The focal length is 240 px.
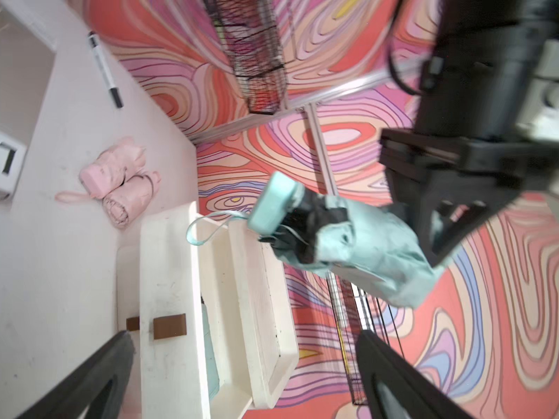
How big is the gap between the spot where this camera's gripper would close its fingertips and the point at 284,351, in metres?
0.48

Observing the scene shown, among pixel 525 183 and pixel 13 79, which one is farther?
pixel 13 79

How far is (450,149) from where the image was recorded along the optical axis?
169 mm

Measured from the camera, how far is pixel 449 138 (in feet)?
0.57

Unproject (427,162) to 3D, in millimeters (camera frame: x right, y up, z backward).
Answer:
(102, 31, -182)

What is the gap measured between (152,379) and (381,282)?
0.844ft

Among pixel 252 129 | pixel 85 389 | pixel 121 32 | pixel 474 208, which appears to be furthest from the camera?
pixel 252 129

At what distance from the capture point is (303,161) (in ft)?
2.77

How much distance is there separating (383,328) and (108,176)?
733mm

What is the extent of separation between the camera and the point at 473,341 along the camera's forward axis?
0.64 meters

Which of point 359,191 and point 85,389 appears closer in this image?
point 85,389

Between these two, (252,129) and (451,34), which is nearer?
(451,34)

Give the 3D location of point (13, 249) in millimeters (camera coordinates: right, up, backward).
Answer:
(-337, -47, -252)

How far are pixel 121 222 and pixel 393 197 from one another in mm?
462

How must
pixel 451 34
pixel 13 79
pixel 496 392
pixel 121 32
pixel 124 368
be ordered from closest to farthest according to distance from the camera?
pixel 124 368
pixel 451 34
pixel 13 79
pixel 121 32
pixel 496 392

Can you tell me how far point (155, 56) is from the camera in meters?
0.61

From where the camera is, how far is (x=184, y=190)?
72.9 centimetres

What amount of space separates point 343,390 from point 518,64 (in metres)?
0.70

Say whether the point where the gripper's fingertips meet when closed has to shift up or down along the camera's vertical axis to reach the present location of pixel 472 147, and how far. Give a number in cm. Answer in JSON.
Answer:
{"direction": "up", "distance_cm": 8.6}

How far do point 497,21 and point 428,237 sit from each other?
13.3 cm

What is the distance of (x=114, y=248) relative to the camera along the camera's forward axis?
408 mm

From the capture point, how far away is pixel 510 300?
65.5 centimetres

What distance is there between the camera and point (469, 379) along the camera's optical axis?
0.62 m

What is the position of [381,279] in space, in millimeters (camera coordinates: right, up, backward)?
(79, -52, -200)

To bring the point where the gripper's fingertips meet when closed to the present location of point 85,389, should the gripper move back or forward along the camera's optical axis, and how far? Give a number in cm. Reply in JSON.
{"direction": "back", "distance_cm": 3.4}

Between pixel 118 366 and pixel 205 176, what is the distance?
865 millimetres

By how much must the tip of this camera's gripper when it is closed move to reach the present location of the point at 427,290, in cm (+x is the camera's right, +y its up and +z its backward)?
(13.0, -1.0, -11.3)
